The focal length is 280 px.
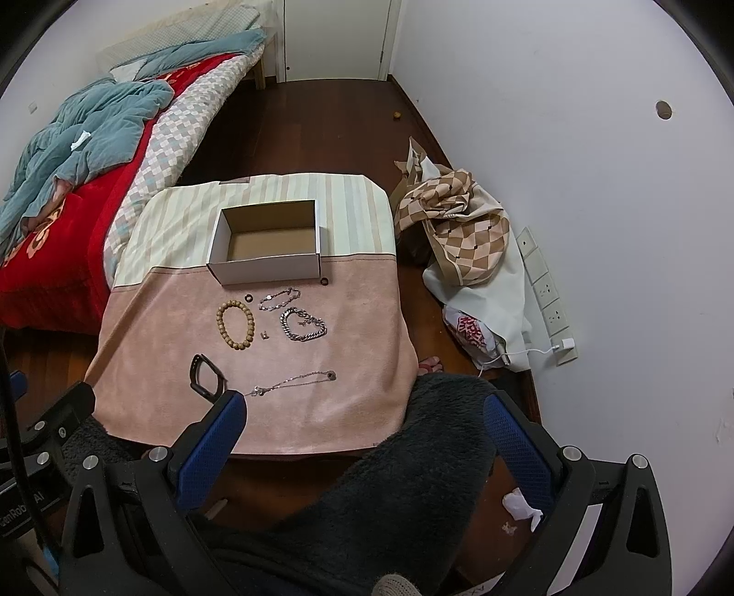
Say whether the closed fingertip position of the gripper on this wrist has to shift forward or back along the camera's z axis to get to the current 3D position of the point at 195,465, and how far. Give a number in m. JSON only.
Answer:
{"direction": "back", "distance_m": 0.065}

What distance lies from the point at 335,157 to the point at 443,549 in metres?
1.499

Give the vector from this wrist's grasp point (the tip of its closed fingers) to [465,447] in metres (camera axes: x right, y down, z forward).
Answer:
(0.118, 0.125, 0.166)

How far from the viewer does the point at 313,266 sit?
435 millimetres

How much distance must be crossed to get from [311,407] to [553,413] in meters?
0.760

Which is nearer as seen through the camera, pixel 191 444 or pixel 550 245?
pixel 191 444

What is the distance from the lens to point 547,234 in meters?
0.695

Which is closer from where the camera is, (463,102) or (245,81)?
(463,102)

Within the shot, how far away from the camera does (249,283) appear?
45.3 centimetres

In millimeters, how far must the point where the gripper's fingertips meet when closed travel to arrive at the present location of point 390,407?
288

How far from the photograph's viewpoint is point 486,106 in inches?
32.14

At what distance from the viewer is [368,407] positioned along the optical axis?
1.282 ft

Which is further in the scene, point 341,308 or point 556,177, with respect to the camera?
point 556,177

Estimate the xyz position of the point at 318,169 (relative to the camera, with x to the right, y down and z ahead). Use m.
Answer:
(-0.225, -0.681, 1.222)

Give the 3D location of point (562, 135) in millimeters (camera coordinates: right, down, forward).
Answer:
(545, -489, 524)

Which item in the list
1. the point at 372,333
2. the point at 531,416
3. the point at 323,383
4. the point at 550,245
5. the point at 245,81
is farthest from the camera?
the point at 245,81

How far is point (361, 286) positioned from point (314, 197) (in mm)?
229

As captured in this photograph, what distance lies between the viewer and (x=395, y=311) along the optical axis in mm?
464

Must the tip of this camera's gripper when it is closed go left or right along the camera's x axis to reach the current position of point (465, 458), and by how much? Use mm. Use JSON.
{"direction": "right", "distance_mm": 117}

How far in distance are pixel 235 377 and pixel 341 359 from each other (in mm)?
165

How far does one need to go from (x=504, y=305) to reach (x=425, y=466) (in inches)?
24.70

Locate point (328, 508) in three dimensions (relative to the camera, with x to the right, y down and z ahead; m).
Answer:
(-0.047, 0.250, 0.295)

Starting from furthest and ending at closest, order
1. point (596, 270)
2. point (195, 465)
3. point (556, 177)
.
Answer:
point (556, 177) > point (596, 270) > point (195, 465)

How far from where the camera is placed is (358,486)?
29.7cm

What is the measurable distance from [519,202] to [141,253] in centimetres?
107.3

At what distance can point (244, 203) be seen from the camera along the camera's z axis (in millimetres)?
520

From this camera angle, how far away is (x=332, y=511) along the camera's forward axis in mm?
288
